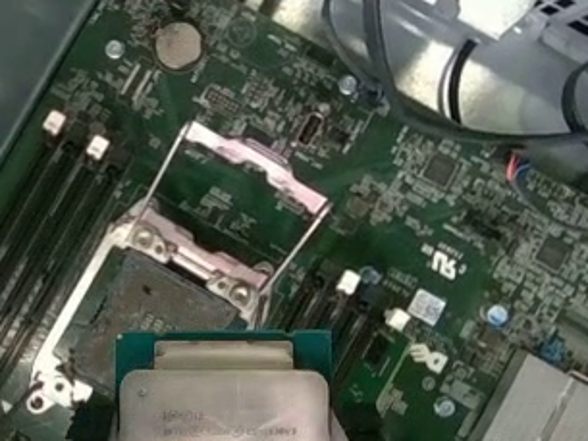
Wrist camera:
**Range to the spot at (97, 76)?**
That's 31.6 cm.

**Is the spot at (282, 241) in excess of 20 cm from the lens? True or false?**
true

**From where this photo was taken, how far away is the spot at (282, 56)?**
Maybe 32.6 cm.

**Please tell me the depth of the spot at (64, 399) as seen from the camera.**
It's about 31.3 cm away.

